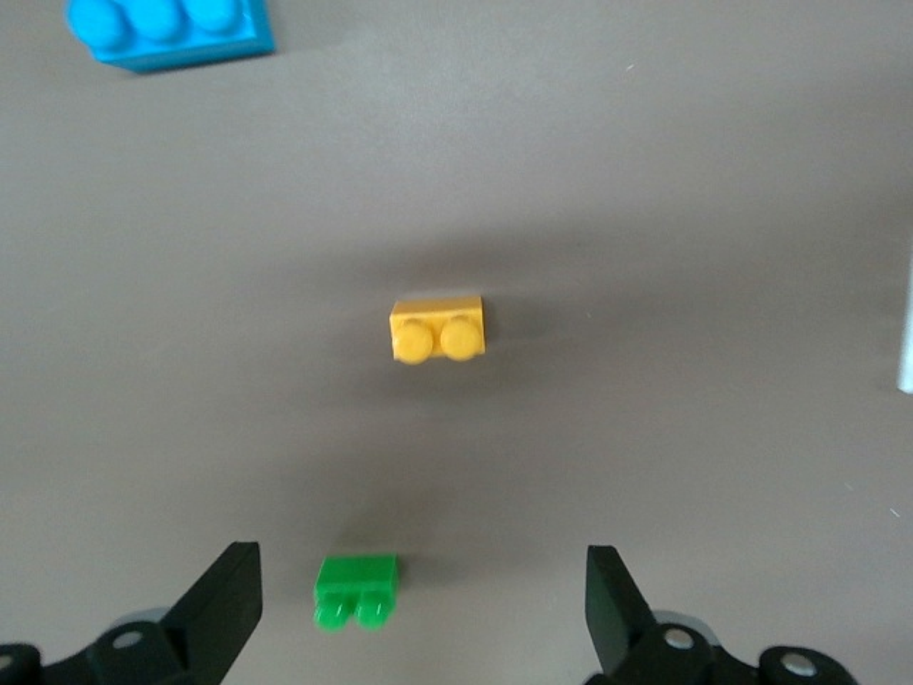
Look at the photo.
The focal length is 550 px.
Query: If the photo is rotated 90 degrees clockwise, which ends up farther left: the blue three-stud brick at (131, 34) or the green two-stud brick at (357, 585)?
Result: The green two-stud brick.
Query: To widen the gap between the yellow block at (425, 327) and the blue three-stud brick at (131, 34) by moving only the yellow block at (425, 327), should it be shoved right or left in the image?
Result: Right.
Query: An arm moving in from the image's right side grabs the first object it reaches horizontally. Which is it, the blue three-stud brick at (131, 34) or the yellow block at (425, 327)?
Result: The yellow block.
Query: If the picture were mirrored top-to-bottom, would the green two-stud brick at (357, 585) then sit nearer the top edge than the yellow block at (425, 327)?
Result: Yes.
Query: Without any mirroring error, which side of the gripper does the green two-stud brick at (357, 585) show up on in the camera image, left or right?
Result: Left.
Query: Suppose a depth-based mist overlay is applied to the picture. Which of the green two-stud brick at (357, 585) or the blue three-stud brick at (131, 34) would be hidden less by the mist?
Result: The blue three-stud brick.
